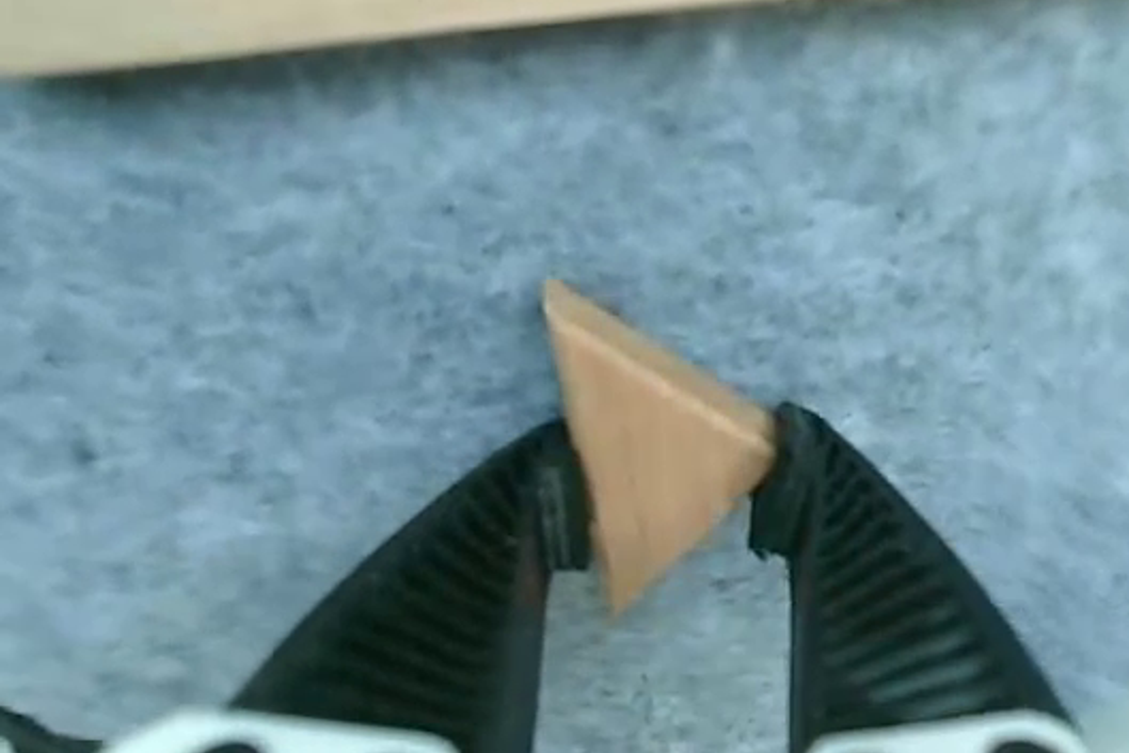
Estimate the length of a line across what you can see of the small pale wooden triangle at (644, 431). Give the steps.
Physical span ≈ 2.2 cm
Opposite edges: (575, 447), (759, 406)
Span in pixels = √((759 - 575)² + (447 - 406)²) = 189 px
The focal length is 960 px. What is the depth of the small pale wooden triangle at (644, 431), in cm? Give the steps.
Depth = focal length × physical span / span in pixels = 960 × 2.2 / 189 = 11.2 cm
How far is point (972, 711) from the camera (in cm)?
8.1
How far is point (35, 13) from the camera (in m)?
0.08
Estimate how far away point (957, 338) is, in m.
0.12
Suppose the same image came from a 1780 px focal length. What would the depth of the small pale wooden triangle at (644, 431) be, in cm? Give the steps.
Depth = focal length × physical span / span in pixels = 1780 × 2.2 / 189 = 20.7 cm
